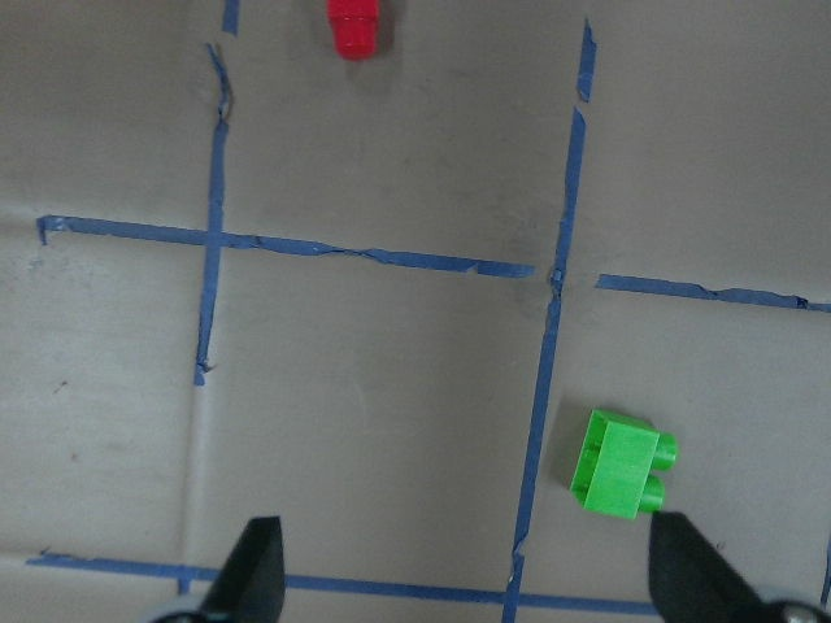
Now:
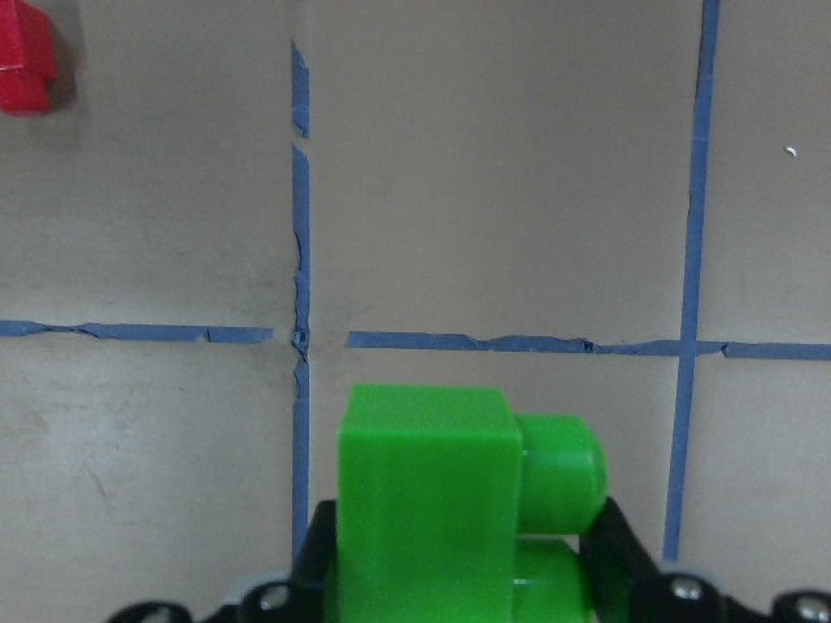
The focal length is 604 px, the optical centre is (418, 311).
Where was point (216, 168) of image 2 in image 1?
[505, 121]
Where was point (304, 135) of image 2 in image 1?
[585, 100]
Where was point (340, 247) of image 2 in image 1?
[603, 199]
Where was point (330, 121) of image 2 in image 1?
[609, 89]
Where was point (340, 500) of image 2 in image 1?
moved
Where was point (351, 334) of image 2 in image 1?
[602, 276]
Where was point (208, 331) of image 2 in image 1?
[478, 264]
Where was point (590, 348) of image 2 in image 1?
[803, 304]
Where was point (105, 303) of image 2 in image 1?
[393, 232]
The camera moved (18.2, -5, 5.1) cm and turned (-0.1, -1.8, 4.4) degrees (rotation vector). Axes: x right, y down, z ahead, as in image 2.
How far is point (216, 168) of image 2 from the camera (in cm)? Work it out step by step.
Match in image 1: (505, 121)
Lens distortion: small
With the camera's turn undone = (505, 121) rotated by (0.1, 1.8, -4.4) degrees = (510, 112)
Parallax in x = 510 - 216 = 294 px
Pixels from centre = 510 - 418 = 92 px
Depth = (focal length * move right - pixels from centre * move ahead) / parallax = (604 * 18.2 - 92 * 5.1) / 294 = (10992.8 - 469.2) / 294 = 10523.6 / 294 = 35.8 cm
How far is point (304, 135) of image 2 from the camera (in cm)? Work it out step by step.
Match in image 1: (585, 100)
Lens distortion: small
With the camera's turn undone = (585, 100) rotated by (0.1, 1.8, -4.4) degrees = (589, 84)
Parallax in x = 589 - 304 = 285 px
Pixels from centre = 589 - 418 = 171 px
Depth = (focal length * move right - pixels from centre * move ahead) / parallax = (604 * 18.2 - 171 * 5.1) / 285 = (10992.8 - 872.1) / 285 = 10120.7 / 285 = 35.5 cm
